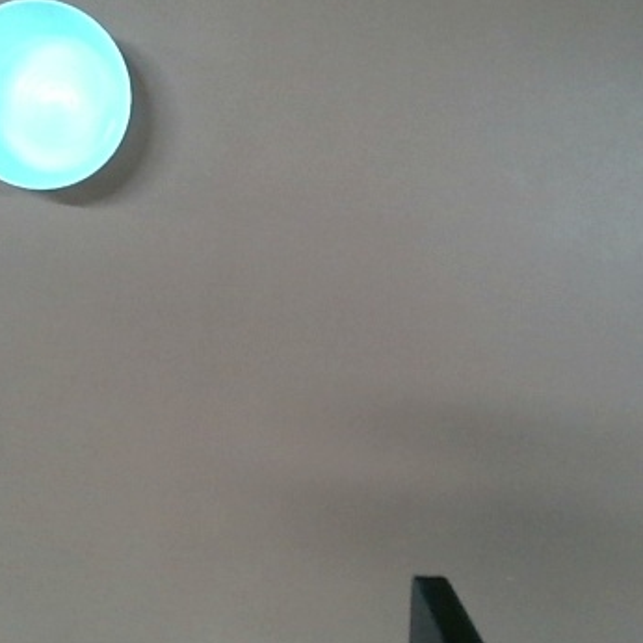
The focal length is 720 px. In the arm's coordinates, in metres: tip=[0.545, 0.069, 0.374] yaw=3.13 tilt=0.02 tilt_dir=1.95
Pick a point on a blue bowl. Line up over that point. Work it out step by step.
Blue bowl: at (36, 86)
Where the gripper would land: (229, 340)
Offset right in the image ≈ -0.131 m
Offset up in the image ≈ 0.183 m
Image right, in the arm's axes = (cos(yaw), sin(yaw)) = (cos(3.13), sin(3.13)) = (-1.000, 0.012)
Image up, in the arm's axes = (-sin(yaw), cos(yaw)) = (-0.012, -1.000)
Move = offset right × image right + offset up × image up = -0.131 × (-1.000, 0.012) + 0.183 × (-0.012, -1.000) = (0.129, -0.185) m
Target = tip + move = (0.545, 0.069) + (0.129, -0.185) = (0.674, -0.116) m
Distance to move = √(0.129² + (-0.185)²) = 0.226 m
Lined up to begin with (within 0.02 m)? 0.226 ≥ 0.02, so no
